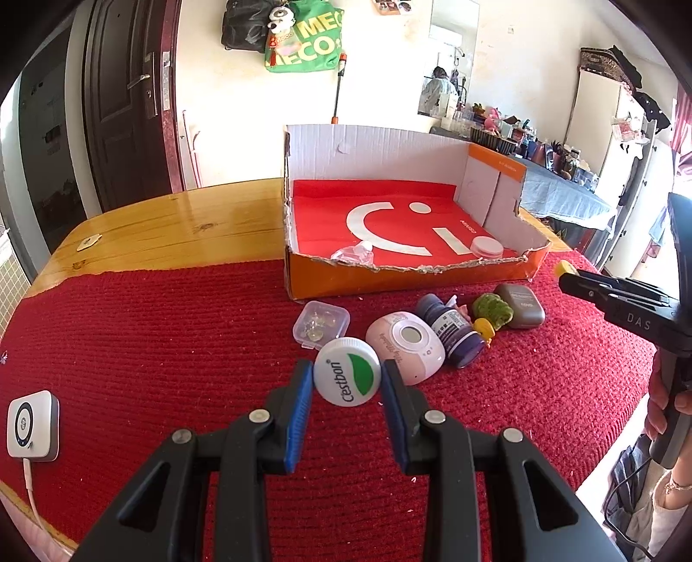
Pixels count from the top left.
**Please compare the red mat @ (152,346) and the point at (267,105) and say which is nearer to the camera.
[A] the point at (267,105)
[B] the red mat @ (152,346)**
[B]

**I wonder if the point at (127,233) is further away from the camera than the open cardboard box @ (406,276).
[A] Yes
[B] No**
[A]

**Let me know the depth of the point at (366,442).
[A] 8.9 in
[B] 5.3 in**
[B]

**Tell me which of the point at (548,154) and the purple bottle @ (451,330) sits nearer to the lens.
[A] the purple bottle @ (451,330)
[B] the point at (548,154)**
[A]

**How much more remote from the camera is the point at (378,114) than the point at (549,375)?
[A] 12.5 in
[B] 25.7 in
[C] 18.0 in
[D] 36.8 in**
[D]

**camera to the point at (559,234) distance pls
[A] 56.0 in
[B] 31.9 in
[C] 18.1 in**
[A]

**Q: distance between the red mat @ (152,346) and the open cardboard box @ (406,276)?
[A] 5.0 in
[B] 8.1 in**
[B]

